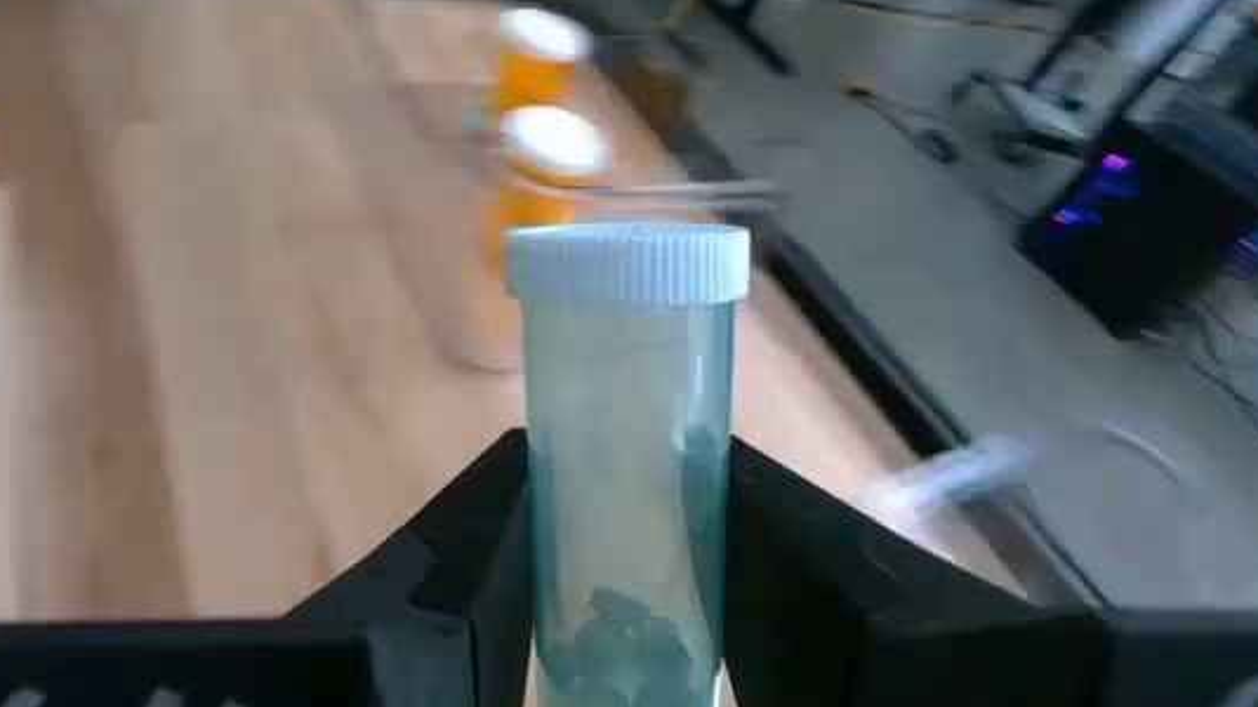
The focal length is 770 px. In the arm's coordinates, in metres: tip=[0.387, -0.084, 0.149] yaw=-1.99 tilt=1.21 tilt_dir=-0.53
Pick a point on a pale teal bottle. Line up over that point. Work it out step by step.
Pale teal bottle: pixel (627, 291)
Where the gripper would land: (628, 457)
Gap right in the picture ~ -0.012 m
Gap up in the picture ~ -0.004 m
Picture right, in the arm's axes = (cos(yaw), sin(yaw)) = (cos(-1.99), sin(-1.99)) = (-0.407, -0.913)
Picture up, in the arm's axes = (-sin(yaw), cos(yaw)) = (0.913, -0.407)
Move = gap right * picture right + gap up * picture up = -0.012 * (-0.407, -0.913) + (-0.004) * (0.913, -0.407) = (0.001, 0.013) m
Target = tip + move = (0.387, -0.084) + (0.001, 0.013) = (0.388, -0.071) m
Distance to move = sqrt(0.001**2 + 0.013**2) = 0.013 m
Lined up already (within 0.02 m)? 0.013 < 0.02, so yes
